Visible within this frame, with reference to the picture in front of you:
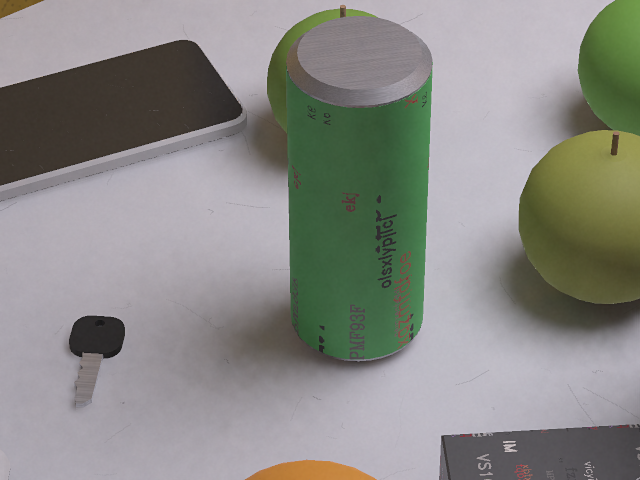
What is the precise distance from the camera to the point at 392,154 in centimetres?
75.9

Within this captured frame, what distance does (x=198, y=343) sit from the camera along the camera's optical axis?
0.838 metres

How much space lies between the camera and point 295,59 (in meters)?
0.757

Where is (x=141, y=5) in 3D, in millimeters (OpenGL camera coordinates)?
(-86, 113, -1014)

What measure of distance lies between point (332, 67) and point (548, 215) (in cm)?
12.1

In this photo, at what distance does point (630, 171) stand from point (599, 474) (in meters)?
0.133

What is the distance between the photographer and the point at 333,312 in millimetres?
809

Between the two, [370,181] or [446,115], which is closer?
[370,181]

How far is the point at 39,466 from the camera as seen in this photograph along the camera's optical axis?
31.04 inches

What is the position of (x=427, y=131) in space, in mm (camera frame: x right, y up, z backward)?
(39, 40, -771)

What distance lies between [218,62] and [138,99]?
52 mm

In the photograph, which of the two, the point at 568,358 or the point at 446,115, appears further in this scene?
the point at 446,115

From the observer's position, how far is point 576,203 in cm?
81.4

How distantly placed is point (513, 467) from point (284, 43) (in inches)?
9.55

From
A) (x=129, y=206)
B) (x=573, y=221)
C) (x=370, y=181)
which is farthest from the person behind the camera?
(x=129, y=206)

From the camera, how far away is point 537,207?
2.710 feet

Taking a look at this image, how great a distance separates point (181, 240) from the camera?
2.903 ft

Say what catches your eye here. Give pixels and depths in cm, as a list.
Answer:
- key [94,351]: 83.0 cm
